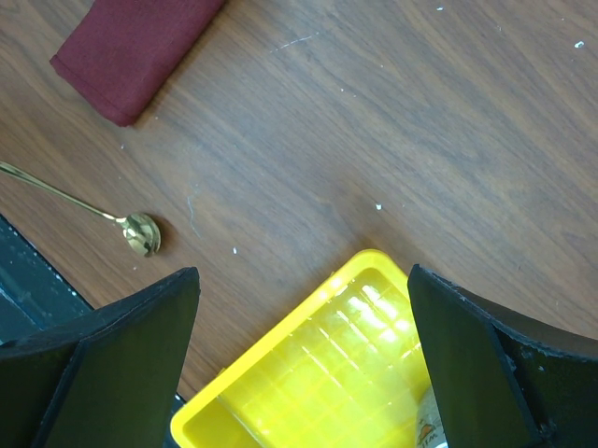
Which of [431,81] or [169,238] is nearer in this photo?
[431,81]

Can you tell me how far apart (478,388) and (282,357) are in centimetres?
28.7

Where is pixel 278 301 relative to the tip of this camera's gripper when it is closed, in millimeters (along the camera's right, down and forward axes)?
(-25, 50, 201)

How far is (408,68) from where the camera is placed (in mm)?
301

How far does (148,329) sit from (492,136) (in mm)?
295

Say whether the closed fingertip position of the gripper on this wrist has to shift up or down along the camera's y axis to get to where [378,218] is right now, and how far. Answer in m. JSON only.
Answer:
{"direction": "up", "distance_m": 0.028}

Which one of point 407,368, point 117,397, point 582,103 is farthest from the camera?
point 407,368

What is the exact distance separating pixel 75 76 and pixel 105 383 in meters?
0.343

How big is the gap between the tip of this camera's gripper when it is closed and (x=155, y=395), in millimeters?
68

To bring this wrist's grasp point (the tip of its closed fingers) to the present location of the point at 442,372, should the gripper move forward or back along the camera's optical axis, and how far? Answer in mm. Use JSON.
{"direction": "back", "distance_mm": 35}

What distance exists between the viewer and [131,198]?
1.192 ft

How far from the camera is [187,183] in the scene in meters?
0.350

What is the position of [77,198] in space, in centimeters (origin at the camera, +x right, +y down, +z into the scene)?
(-23.5, -3.2, 37.3)

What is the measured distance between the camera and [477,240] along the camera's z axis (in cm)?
31.0

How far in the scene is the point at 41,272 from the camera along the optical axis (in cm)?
39.3

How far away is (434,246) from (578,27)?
0.198m

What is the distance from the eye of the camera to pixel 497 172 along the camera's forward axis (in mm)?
300

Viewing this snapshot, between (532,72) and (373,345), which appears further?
(373,345)

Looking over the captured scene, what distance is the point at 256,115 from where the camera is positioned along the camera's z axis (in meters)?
0.329

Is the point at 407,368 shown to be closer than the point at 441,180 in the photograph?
No

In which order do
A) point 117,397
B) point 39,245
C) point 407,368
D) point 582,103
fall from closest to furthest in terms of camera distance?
point 117,397
point 582,103
point 407,368
point 39,245

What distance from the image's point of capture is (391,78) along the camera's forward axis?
305mm

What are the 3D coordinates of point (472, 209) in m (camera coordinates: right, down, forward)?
(0.139, -0.017, 0.307)

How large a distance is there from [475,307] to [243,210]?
270mm

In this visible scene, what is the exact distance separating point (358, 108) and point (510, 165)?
13.3 centimetres

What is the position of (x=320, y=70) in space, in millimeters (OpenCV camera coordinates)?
(12, -137, 314)

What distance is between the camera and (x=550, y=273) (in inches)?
11.94
